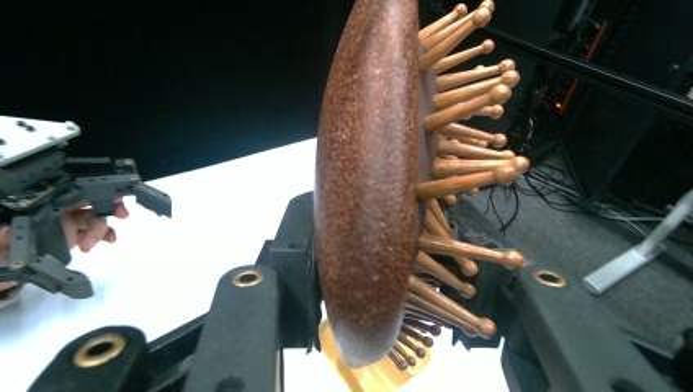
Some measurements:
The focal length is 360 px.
* **the spot at pixel (40, 260) z distance from camera:** 10.2 in
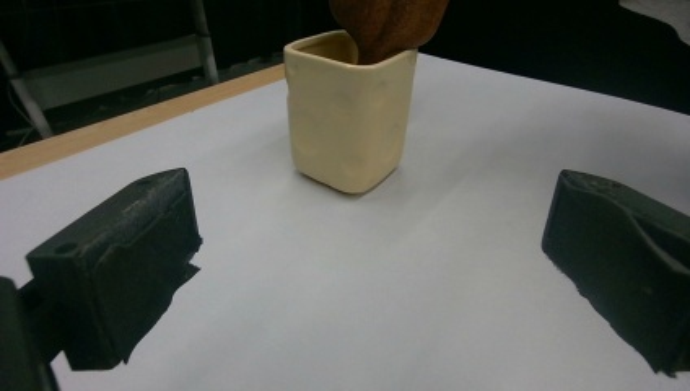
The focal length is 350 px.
* **the spot at pixel (168, 145) z distance from camera:** 14.0 in
